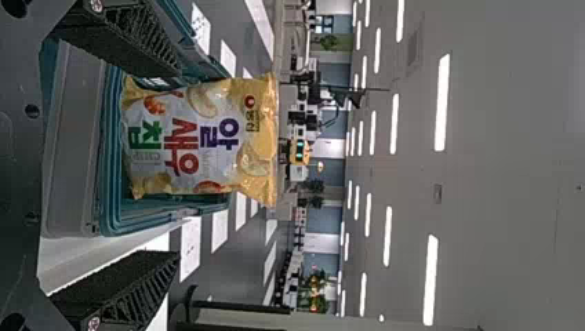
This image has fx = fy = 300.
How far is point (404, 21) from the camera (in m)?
6.053
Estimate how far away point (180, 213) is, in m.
0.316
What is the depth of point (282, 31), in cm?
640.6
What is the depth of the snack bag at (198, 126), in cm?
41.7
